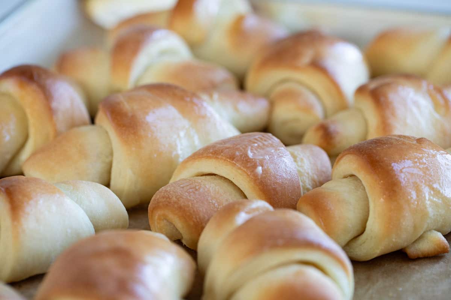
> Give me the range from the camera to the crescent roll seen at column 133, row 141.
Approximately 0.329 m.
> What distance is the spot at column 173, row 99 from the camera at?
Looks like 0.346 m.
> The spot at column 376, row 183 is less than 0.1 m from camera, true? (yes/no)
No
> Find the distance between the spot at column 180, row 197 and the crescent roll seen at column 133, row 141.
0.046 m or so.
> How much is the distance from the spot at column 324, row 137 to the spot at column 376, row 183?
approx 0.063 m
